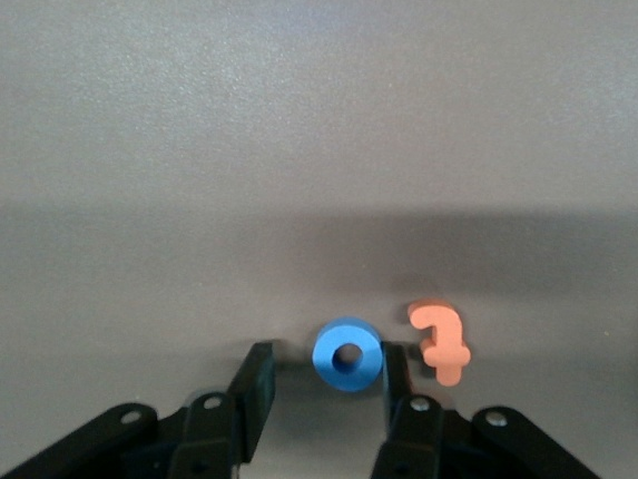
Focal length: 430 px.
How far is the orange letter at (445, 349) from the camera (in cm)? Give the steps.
True size: about 3.1 cm
Edge pixels: (427, 299), (457, 382)
Size in the image = sqrt((457 - 427)^2 + (382 - 299)^2) = 88 px
Distance from the camera = focal length * true size / size in the image = 430 * 3.1 / 88 = 15.1 cm
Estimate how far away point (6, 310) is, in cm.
15.9
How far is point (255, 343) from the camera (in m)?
0.16
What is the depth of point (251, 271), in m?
0.16
